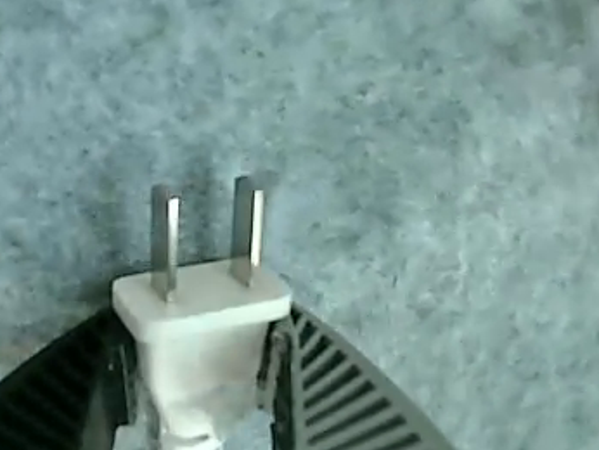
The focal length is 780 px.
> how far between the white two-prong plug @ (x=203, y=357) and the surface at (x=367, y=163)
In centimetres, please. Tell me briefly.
Close to 3.9 cm.
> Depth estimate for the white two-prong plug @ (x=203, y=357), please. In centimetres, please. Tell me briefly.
The camera is 11.4 cm from the white two-prong plug @ (x=203, y=357).
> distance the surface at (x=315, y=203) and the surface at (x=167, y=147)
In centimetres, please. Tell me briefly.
I get 2.6 cm.
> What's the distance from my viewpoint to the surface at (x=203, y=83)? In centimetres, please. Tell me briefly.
The depth is 10.8 cm.
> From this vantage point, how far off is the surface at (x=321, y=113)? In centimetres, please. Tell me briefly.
About 11.7 cm from the camera.
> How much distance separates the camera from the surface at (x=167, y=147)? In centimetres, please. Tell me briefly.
I'd say 11.0 cm.
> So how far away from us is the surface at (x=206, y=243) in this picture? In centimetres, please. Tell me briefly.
It's about 11.8 cm away.
